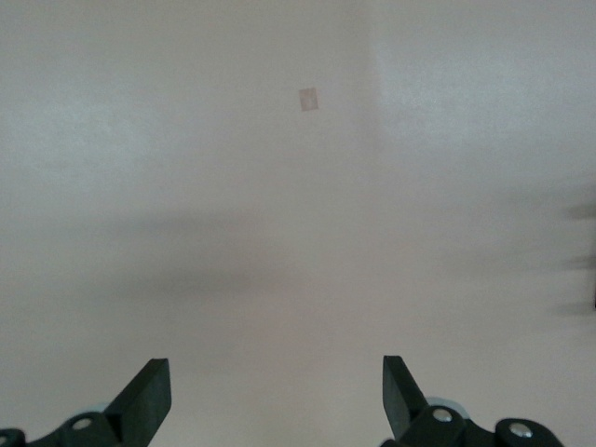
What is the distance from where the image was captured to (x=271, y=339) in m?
0.578

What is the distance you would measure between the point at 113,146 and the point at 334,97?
329 millimetres

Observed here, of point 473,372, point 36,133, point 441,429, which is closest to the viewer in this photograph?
point 441,429

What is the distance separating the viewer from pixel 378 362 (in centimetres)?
58.0

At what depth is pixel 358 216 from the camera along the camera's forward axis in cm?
53.4

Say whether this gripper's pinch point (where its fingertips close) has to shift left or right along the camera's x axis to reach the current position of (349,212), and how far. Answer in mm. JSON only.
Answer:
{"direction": "right", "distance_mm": 82}

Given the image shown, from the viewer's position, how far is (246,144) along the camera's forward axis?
51.9cm

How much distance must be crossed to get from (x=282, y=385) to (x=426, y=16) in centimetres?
58.9

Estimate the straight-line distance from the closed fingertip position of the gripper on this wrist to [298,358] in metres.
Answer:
0.446

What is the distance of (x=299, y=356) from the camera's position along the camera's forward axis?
58.3 centimetres

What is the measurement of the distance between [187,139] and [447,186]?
382mm

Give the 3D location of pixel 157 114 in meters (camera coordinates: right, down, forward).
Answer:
(-0.205, -0.162, 0.514)

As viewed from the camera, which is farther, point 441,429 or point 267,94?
point 267,94

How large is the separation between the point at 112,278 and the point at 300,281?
29.7 centimetres

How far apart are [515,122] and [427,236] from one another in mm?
198

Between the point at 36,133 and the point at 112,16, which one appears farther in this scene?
the point at 36,133

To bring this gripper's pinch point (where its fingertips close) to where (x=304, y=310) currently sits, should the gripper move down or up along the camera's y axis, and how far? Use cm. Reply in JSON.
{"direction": "down", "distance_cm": 6.8}

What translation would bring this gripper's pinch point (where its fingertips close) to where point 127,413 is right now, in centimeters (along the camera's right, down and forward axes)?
(-4.5, -0.3, -5.0)

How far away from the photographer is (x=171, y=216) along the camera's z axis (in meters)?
0.543

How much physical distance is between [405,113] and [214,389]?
1.734 ft

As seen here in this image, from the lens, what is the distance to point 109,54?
0.500 meters

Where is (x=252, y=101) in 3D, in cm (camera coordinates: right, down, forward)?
(-6.8, -17.7, 50.7)

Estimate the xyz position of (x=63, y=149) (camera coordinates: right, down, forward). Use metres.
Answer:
(-0.350, -0.115, 0.528)

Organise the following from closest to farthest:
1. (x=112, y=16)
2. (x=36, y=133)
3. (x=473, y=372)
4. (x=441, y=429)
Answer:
(x=441, y=429)
(x=112, y=16)
(x=36, y=133)
(x=473, y=372)

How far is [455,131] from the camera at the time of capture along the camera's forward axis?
506 mm

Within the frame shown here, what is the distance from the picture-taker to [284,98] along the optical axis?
0.504 meters

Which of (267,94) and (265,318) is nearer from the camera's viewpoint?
(267,94)
